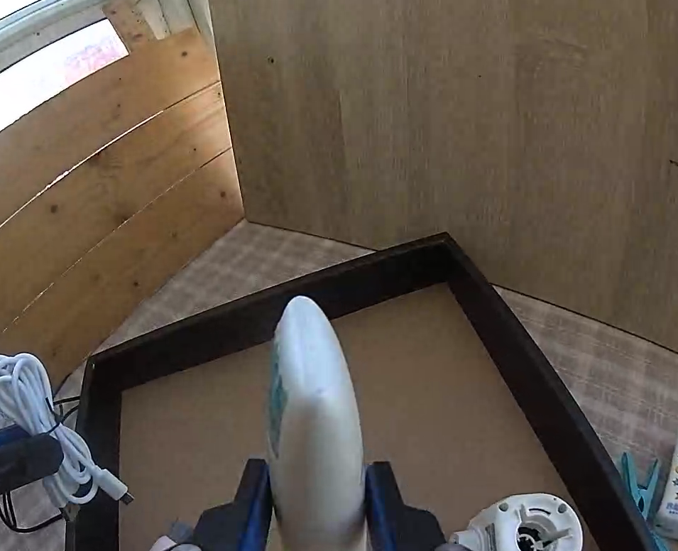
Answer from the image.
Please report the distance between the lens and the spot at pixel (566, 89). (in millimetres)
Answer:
Estimated at 270 millimetres.
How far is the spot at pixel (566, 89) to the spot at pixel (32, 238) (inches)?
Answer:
20.0 inches or so.
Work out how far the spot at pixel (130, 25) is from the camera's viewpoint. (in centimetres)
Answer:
Close to 45.1 centimetres.
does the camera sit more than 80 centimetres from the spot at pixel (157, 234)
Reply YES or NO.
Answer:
NO
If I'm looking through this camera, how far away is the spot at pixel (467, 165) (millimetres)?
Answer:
352 millimetres from the camera.
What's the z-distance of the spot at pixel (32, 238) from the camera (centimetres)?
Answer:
Approximately 38.4 centimetres.
